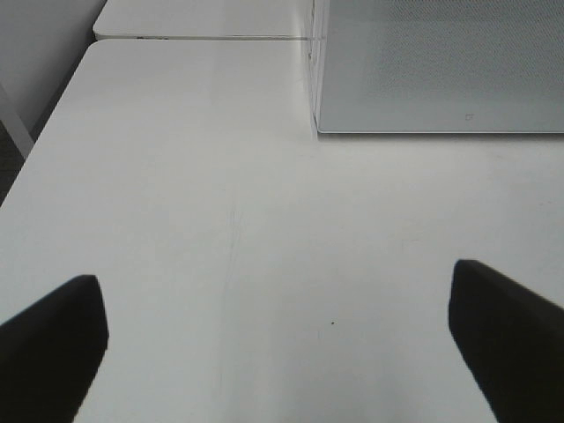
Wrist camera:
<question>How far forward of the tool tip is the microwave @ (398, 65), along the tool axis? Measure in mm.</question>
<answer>About 358 mm.</answer>
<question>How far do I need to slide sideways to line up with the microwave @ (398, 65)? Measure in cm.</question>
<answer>12.5 cm to the right.</answer>
